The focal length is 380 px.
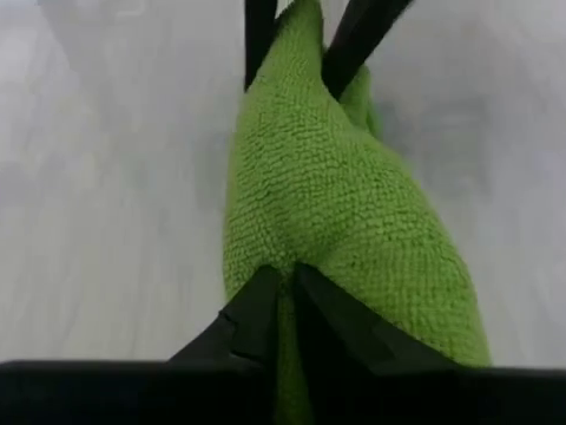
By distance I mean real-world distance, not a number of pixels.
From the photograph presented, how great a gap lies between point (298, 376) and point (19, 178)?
0.482ft

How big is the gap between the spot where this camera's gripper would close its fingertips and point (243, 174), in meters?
0.03

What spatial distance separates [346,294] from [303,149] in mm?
41

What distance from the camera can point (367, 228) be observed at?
0.309 feet

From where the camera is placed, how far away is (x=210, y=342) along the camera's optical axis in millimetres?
61

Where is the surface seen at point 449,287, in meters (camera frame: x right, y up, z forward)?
(0.037, -0.017, 0.089)

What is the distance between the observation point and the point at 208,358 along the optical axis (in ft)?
0.19

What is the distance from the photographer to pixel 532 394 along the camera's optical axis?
3.7 cm

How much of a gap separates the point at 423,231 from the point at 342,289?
0.080ft

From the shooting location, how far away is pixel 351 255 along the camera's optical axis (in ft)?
0.30

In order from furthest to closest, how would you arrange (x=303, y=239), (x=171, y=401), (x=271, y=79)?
(x=271, y=79) > (x=303, y=239) > (x=171, y=401)

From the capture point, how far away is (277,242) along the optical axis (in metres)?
0.10

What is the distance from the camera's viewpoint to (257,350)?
60 millimetres

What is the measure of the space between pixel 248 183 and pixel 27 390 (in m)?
0.08

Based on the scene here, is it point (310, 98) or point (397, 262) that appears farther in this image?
point (310, 98)

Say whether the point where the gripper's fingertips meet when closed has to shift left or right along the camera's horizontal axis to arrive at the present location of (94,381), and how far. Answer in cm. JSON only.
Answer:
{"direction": "left", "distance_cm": 1.8}

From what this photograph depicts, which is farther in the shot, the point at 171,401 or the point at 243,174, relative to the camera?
the point at 243,174

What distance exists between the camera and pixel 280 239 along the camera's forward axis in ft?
0.33

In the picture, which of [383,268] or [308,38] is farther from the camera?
[308,38]

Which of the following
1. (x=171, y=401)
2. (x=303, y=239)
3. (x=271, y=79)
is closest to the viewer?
(x=171, y=401)

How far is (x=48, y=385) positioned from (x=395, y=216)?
0.08 meters

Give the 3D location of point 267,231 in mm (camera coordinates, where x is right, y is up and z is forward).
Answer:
(-4, -5, 101)

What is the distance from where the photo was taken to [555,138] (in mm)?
178

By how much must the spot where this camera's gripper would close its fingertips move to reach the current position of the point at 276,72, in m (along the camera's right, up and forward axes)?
(-0.004, 0.065, 0.014)

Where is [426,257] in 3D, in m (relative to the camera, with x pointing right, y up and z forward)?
(0.033, -0.010, 0.090)
